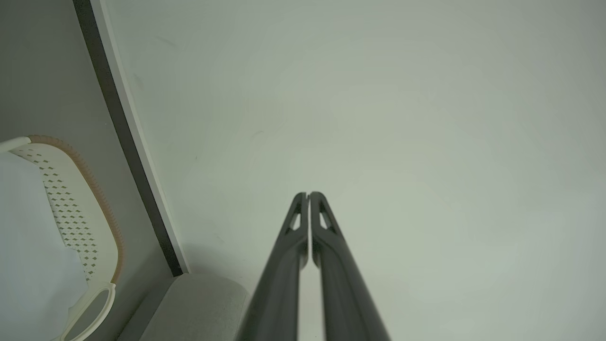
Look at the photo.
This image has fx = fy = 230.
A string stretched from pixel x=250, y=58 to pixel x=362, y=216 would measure 53.8 cm.
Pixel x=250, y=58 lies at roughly 51.7 cm from the camera.
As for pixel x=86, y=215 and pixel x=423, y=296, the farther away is pixel x=423, y=296.
